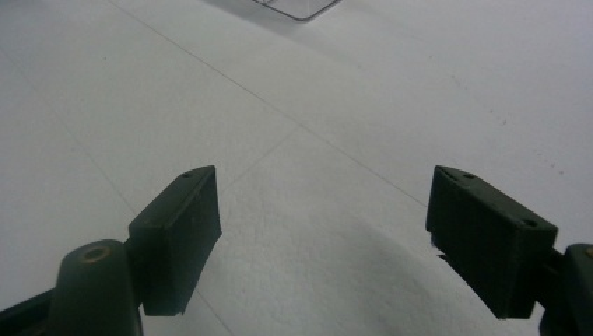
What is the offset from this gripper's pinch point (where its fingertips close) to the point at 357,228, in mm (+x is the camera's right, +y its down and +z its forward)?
(18, 21, 22)

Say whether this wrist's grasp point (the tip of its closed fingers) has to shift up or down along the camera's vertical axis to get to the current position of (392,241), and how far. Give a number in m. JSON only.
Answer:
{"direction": "down", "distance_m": 0.025}

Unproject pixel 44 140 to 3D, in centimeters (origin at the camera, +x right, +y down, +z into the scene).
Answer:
(-14.9, -1.6, 17.8)

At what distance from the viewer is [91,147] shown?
0.173 metres

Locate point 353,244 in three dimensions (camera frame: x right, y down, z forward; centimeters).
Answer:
(2.5, 3.3, 13.1)

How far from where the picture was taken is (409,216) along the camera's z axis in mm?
136

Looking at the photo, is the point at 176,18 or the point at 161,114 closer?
the point at 161,114

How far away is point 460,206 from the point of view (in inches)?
3.23

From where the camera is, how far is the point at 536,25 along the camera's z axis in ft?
0.686

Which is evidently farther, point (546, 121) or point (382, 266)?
point (546, 121)

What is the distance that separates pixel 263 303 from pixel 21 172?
6.04 inches

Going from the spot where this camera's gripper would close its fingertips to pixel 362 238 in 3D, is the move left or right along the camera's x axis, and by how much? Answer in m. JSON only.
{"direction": "right", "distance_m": 0.020}

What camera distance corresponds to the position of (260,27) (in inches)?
9.05

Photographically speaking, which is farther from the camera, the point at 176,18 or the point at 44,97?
the point at 176,18

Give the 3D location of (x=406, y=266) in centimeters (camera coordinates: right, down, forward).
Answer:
(4.5, 4.1, 12.4)

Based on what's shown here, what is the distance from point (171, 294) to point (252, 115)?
12.5 cm

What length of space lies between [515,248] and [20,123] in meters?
0.255

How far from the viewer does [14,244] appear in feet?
0.465

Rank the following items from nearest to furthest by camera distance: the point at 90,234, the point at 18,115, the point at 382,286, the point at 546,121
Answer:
the point at 382,286
the point at 90,234
the point at 546,121
the point at 18,115

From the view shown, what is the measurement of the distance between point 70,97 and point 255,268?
0.571 ft

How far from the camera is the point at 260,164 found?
15.8 centimetres

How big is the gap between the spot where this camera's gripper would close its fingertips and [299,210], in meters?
0.033

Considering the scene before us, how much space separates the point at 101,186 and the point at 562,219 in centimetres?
21.9

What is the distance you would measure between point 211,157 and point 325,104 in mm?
72

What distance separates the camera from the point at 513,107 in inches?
6.65

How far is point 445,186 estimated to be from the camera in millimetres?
88

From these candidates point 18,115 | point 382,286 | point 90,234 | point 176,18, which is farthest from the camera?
point 176,18
